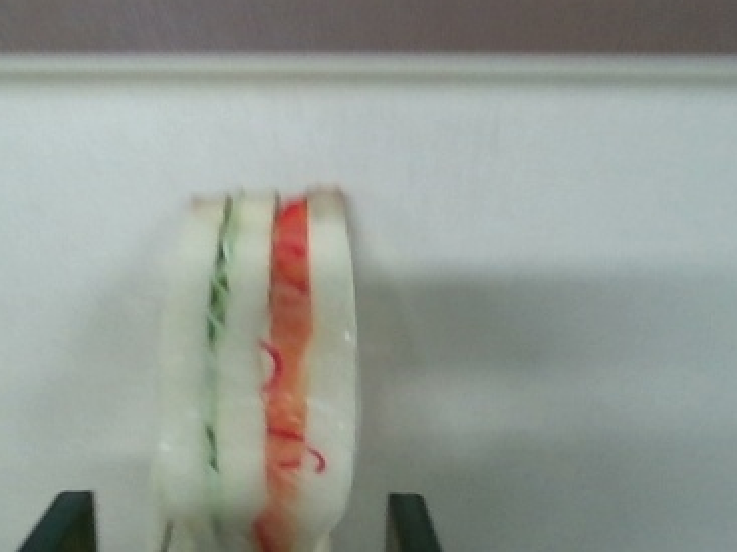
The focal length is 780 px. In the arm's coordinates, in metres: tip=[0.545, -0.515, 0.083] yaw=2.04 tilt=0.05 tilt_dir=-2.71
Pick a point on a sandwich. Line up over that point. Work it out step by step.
Sandwich: at (268, 386)
Going straight down, the gripper lands at: (252, 478)
Error right in the picture: about 0.004 m
Error up in the picture: about 0.021 m
Picture right, in the arm's axes = (cos(yaw), sin(yaw)) = (cos(2.04), sin(2.04)) = (-0.452, 0.892)
Picture up, in the arm's axes = (-sin(yaw), cos(yaw)) = (-0.892, -0.452)
Move = error right * picture right + error up * picture up = 0.004 * (-0.452, 0.892) + 0.021 * (-0.892, -0.452) = (-0.021, -0.006) m
Target = tip + move = (0.545, -0.515) + (-0.021, -0.006) = (0.524, -0.521) m
Length of the move = sqrt((-0.021)^2 + (-0.006)^2) = 0.022 m
Lined up before the move (within 0.02 m)? 0.022 >= 0.02, so no
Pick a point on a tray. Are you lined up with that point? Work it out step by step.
Tray: at (619, 308)
Going straight down, the gripper lands at: (252, 478)
Error right in the picture: about 0.112 m
Error up in the picture: about 0.032 m
Picture right, in the arm's axes = (cos(yaw), sin(yaw)) = (cos(2.04), sin(2.04)) = (-0.452, 0.892)
Picture up, in the arm's axes = (-sin(yaw), cos(yaw)) = (-0.892, -0.452)
Move = error right * picture right + error up * picture up = 0.112 * (-0.452, 0.892) + 0.032 * (-0.892, -0.452) = (-0.079, 0.085) m
Target = tip + move = (0.545, -0.515) + (-0.079, 0.085) = (0.466, -0.430) m
Length of the move = sqrt((-0.079)^2 + 0.085^2) = 0.116 m
Lined up (within 0.02 m)? 0.116 >= 0.02, so no
